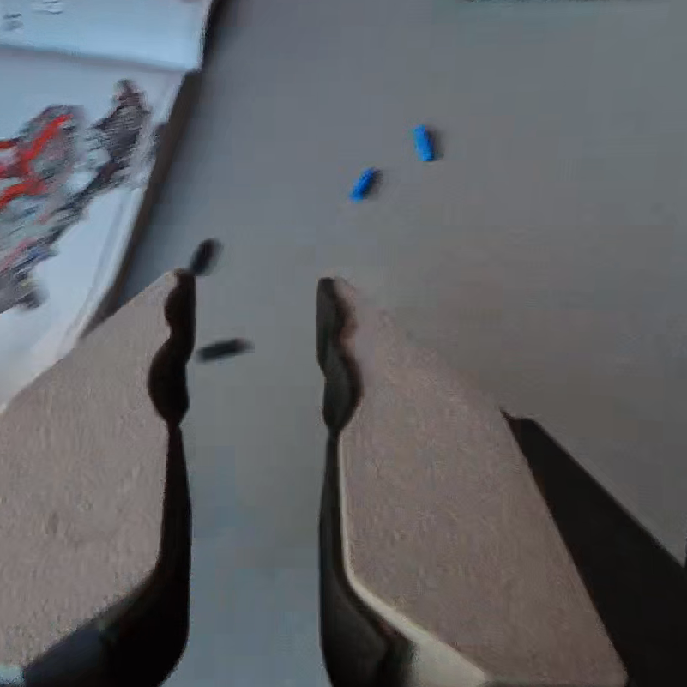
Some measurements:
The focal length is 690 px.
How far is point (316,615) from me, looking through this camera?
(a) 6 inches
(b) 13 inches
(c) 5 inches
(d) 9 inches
d
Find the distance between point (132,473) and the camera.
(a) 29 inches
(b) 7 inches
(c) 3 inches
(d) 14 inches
c
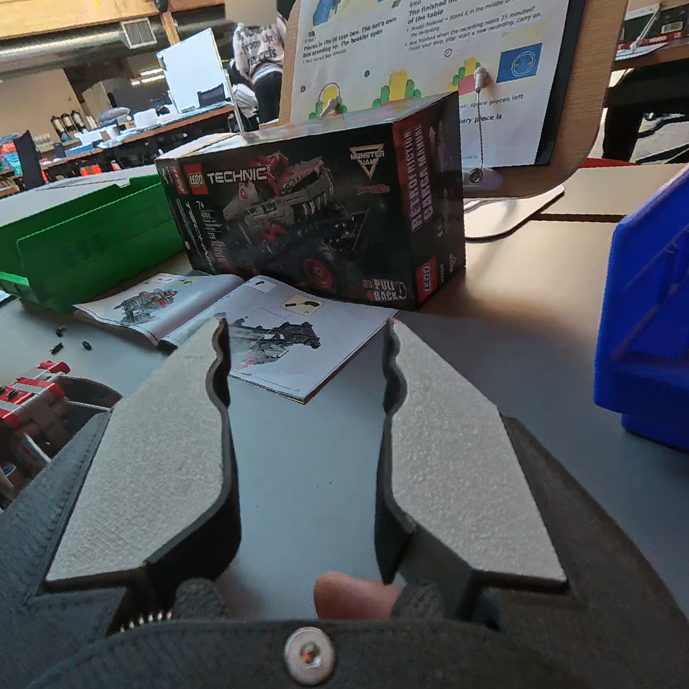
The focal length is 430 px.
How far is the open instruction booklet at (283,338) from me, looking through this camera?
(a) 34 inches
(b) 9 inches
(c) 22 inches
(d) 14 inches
d
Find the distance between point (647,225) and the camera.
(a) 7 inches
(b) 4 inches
a
